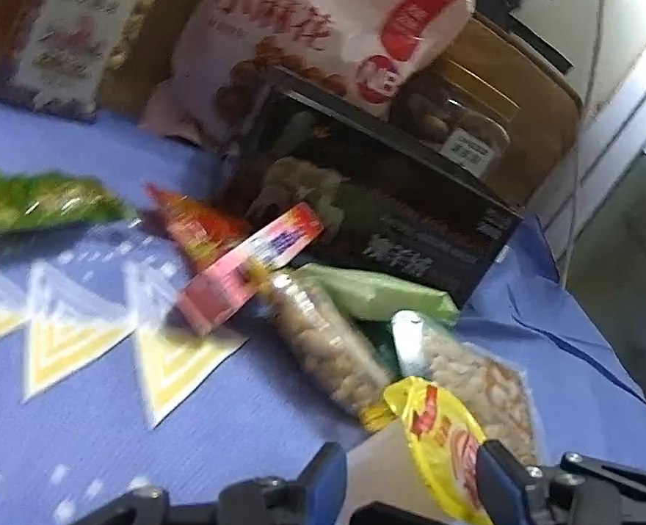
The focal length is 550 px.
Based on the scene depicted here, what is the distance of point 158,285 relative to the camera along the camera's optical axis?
0.246 metres

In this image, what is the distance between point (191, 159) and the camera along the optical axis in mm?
412

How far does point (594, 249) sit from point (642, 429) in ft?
1.072

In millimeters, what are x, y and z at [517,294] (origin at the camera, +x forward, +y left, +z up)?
(518, -192, -30)

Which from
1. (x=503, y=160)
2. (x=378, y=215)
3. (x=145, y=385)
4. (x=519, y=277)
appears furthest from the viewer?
(x=503, y=160)

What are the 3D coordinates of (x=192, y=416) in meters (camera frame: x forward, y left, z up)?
(0.190, 0.049, -0.054)

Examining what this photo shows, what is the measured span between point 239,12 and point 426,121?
204mm

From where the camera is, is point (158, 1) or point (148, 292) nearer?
point (148, 292)

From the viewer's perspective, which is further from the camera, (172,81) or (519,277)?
(519,277)

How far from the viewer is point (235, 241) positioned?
30.1 centimetres

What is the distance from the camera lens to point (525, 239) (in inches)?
26.86

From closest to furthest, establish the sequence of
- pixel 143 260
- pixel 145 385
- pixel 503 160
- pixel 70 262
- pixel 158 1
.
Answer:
pixel 145 385
pixel 70 262
pixel 143 260
pixel 158 1
pixel 503 160

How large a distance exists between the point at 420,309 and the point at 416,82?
0.296 m

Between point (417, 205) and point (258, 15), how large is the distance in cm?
20.4

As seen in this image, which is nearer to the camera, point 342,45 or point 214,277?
point 214,277

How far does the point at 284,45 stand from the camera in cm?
41.8

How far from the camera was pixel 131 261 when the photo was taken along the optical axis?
0.820 feet

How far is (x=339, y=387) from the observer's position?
0.760 ft

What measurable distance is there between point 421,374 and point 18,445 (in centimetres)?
18.2

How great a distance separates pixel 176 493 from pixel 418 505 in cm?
7.7

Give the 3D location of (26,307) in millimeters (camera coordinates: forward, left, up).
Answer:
(189, 116, -14)

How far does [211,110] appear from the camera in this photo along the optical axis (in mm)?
436

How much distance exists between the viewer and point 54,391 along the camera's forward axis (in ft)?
0.545
